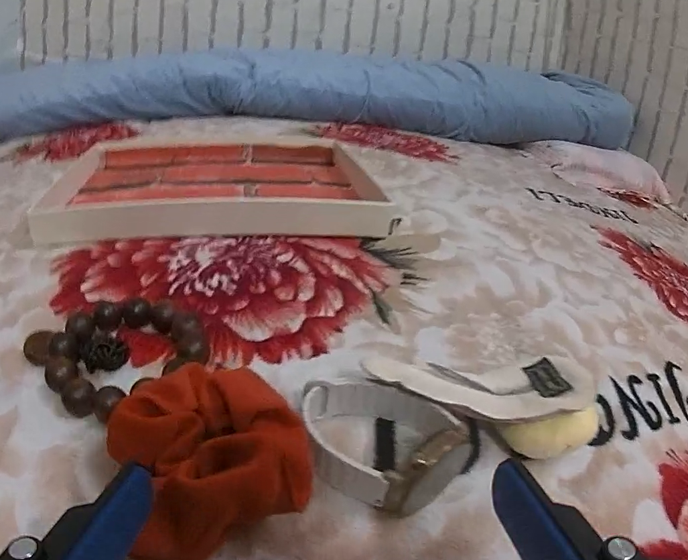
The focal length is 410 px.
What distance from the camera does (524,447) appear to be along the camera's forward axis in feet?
0.57

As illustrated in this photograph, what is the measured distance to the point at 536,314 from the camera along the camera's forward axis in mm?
295

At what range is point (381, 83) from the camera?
0.84 metres

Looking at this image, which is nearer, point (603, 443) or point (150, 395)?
point (150, 395)

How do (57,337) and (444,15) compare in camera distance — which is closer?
(57,337)

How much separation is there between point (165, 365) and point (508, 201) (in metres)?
0.49

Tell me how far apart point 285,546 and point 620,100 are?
1254 mm

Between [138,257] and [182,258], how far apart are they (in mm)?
36

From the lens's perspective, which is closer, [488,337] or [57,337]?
[57,337]

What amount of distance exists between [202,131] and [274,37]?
2.091 feet

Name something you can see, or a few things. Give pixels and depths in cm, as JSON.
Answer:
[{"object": "yellow soft ball", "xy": [554, 430], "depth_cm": 16.9}, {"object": "white-strap watch", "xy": [386, 447], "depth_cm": 18.0}, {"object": "rust scrunchie", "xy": [212, 457], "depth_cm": 11.7}, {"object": "white tray", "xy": [212, 221], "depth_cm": 33.1}]

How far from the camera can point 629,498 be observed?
0.16 meters

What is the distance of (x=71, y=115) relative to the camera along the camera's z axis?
0.70m

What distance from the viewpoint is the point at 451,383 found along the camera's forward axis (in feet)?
0.61

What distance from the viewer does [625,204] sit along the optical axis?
0.75 meters

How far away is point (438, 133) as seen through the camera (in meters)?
0.88

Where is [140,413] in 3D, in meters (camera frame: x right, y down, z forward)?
(-0.078, 0.049, 0.137)

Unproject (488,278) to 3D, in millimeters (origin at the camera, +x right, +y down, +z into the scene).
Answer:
(123, -4, 338)
